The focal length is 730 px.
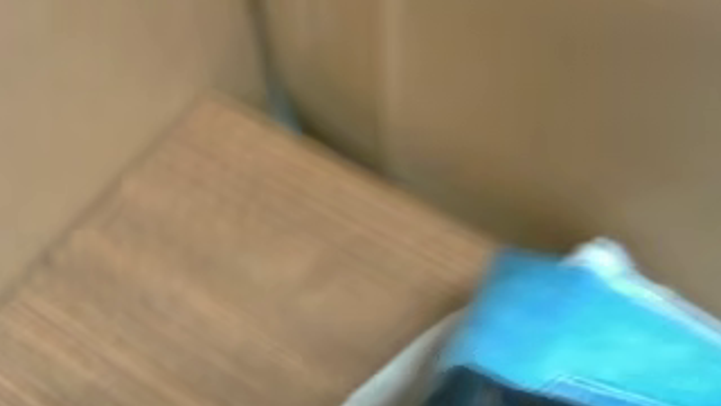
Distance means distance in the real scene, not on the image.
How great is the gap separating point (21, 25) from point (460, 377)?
24.0cm

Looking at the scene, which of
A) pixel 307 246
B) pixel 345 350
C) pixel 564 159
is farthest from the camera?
pixel 307 246

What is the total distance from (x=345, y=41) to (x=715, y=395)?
9.36 inches

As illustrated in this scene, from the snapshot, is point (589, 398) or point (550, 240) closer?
point (589, 398)

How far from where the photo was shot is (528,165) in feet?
1.163

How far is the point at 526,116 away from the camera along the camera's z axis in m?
0.331

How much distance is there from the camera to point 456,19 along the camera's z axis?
1.035ft

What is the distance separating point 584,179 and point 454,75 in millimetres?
77

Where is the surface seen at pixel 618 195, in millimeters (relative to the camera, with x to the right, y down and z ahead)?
(119, -3, 330)

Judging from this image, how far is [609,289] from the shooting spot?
0.293 m

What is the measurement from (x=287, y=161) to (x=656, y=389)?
9.71 inches

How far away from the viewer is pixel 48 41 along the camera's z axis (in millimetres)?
349

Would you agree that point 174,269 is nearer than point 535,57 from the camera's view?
No

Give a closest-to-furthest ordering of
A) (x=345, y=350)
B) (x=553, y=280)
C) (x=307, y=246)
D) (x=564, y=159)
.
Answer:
(x=553, y=280)
(x=564, y=159)
(x=345, y=350)
(x=307, y=246)

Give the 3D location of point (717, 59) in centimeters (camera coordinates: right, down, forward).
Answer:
(12.3, -4.9, 24.9)

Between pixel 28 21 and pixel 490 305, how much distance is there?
0.233 metres

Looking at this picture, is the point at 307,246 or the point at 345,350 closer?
the point at 345,350

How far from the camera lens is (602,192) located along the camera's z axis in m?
0.335

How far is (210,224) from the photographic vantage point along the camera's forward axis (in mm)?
413

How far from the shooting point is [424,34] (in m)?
0.335

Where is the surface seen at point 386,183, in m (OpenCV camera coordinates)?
(0.016, -0.010, 0.433)

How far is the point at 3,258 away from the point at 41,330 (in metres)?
0.041

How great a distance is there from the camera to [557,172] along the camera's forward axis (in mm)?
346
